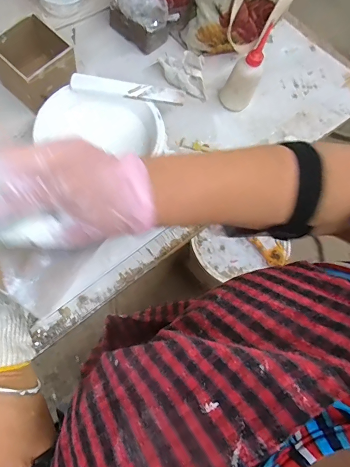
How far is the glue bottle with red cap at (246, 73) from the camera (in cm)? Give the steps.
Endpoints: (274, 23), (225, 108)
Real span: about 18.9 cm
Span in pixels = sqrt((274 - 225)^2 + (108 - 23)^2) = 98 px
Focal length: about 350 px
Distance = focal length * real span / span in pixels = 350 * 18.9 / 98 = 67.5 cm
